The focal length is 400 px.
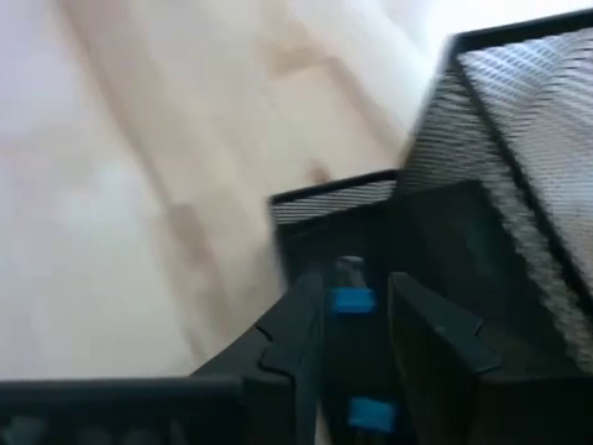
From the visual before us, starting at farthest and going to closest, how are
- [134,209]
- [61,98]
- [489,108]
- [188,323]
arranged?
[61,98] > [134,209] > [188,323] > [489,108]

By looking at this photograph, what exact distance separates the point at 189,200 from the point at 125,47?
0.104 meters

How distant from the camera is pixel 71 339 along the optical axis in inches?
6.45

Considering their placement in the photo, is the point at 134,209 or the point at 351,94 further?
the point at 351,94

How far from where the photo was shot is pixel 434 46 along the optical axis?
0.764 feet

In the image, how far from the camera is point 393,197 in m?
0.170

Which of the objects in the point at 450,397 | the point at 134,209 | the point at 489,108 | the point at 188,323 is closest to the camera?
the point at 450,397

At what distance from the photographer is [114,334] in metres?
0.165

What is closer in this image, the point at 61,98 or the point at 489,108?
the point at 489,108

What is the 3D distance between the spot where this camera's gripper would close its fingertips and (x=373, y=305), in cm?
6.4

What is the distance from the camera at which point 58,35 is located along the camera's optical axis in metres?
0.229

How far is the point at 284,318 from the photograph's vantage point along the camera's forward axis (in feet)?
0.256

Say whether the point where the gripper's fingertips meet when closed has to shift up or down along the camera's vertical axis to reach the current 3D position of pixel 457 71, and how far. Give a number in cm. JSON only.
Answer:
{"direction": "up", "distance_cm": 5.7}

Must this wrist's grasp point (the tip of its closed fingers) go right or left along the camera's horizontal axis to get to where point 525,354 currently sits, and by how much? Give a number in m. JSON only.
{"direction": "right", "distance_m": 0.020}

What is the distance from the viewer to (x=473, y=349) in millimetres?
66

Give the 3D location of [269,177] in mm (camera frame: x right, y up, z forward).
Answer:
(-12, 22, 195)

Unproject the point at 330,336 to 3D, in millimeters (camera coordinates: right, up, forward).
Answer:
(14, -46, 164)

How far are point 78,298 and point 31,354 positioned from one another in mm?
25

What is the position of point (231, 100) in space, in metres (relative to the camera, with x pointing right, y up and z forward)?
(-0.034, 0.064, 0.213)

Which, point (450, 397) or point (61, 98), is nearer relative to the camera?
point (450, 397)

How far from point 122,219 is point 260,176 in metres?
0.064

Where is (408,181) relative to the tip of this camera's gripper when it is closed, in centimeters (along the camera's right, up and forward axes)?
(2.6, 3.4, 4.7)

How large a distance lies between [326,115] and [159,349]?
135mm

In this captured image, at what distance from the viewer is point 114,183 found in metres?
0.192

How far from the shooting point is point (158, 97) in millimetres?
213

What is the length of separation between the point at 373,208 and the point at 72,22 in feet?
0.653

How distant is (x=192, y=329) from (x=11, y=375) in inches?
2.65
